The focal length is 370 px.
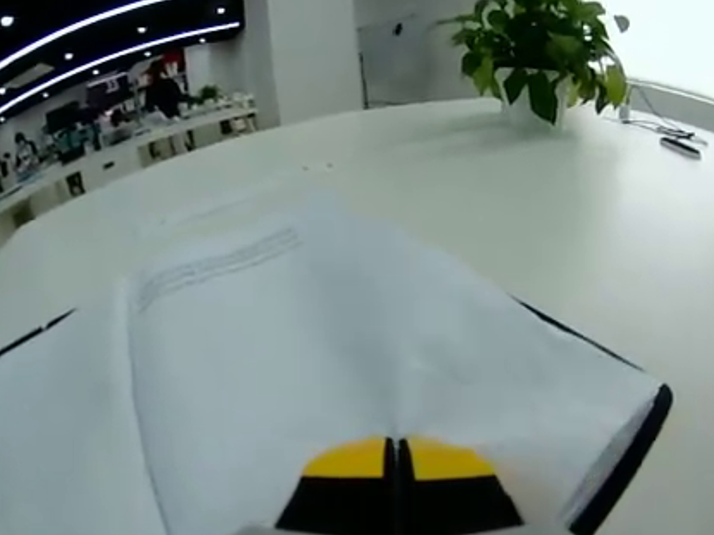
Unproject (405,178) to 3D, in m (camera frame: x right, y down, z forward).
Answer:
(0.054, -0.102, 0.402)

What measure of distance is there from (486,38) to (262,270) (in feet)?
2.174

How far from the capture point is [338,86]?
8.809 feet

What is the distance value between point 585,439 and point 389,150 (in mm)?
500

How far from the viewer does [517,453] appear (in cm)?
10.1

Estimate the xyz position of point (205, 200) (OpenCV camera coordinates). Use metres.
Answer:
(-0.199, -0.087, 0.441)

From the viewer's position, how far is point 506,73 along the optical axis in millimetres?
576

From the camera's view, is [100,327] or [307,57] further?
[307,57]

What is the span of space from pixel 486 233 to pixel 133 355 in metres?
0.258

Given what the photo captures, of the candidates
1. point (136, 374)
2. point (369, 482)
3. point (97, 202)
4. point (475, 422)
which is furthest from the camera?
point (97, 202)

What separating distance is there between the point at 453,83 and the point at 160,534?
304.1 cm

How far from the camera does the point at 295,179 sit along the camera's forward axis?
45.2 cm

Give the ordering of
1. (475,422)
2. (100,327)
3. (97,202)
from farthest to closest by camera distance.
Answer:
(97,202) → (100,327) → (475,422)

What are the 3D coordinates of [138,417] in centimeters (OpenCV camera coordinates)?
(-10.5, 6.8, 13.8)

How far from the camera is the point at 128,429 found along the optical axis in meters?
0.132

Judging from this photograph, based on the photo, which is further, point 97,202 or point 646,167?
point 97,202

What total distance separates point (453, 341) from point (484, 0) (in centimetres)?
68.3

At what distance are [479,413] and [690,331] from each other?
0.489 feet

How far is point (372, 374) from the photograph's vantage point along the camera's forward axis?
148mm

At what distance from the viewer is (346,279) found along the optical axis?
8.52 inches

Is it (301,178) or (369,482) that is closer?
(369,482)

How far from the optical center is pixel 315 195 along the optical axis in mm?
376

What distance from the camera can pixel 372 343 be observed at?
16.5 centimetres
